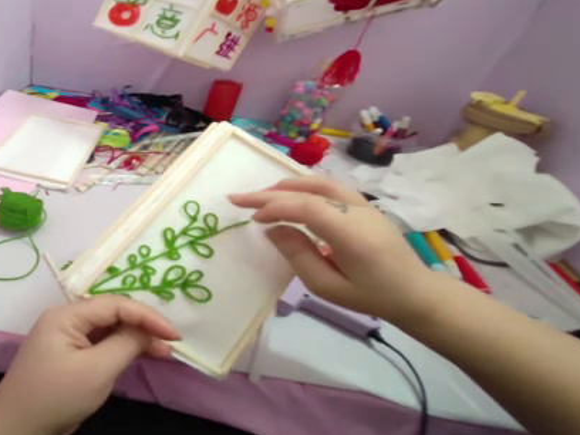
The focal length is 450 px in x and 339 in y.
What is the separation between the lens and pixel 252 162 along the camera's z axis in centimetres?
34.9

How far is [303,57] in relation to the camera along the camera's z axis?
76.7cm

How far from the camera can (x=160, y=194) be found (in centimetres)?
31.2

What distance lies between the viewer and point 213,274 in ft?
1.05

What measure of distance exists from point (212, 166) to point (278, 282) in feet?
0.39

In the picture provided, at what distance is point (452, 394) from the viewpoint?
1.463ft

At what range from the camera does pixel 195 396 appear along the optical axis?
36.5cm

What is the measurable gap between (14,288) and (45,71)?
23.99 inches

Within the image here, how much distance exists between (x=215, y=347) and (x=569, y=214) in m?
0.49

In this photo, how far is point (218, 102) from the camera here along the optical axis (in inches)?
30.06

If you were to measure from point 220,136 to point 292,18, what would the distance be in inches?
16.98

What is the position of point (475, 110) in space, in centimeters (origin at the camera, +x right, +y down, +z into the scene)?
(24.3, -20.0, 70.8)

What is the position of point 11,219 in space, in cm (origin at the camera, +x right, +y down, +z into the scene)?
(-26.6, 1.2, 39.5)

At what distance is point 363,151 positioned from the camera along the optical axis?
2.685ft

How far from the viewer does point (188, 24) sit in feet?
1.61

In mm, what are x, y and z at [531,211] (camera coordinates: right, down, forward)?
(264, -20, 658)
